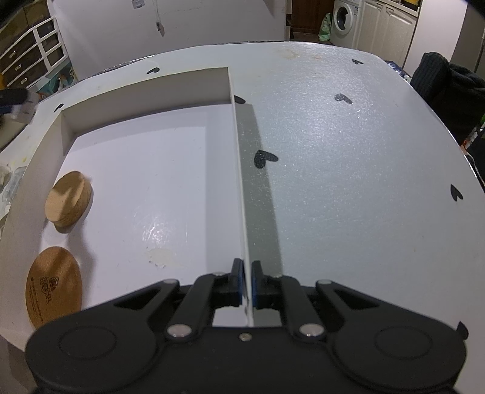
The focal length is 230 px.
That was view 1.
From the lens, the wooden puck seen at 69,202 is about 0.183 m away.
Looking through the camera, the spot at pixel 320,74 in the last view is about 0.316 m away.
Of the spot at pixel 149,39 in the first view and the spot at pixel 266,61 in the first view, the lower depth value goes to the spot at pixel 266,61 in the first view.
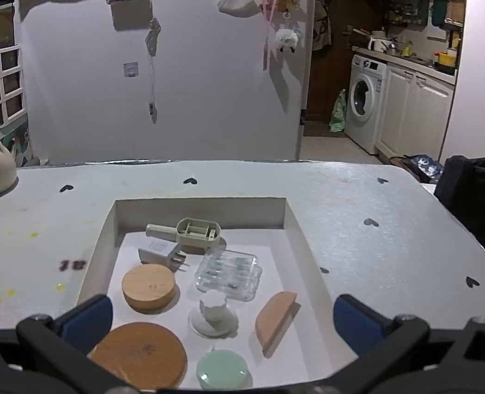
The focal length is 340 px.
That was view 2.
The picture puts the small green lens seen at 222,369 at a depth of 0.298 m.
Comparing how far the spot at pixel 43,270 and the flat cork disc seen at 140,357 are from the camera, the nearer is the flat cork disc seen at 140,357.
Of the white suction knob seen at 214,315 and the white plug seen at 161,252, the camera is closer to the white suction knob.
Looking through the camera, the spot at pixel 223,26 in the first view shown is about 0.763 m away.
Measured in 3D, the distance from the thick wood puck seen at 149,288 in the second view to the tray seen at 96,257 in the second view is 0.081 m.
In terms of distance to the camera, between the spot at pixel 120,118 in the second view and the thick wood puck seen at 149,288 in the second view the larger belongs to the spot at pixel 120,118 in the second view.
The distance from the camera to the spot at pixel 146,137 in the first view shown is 0.245 m.
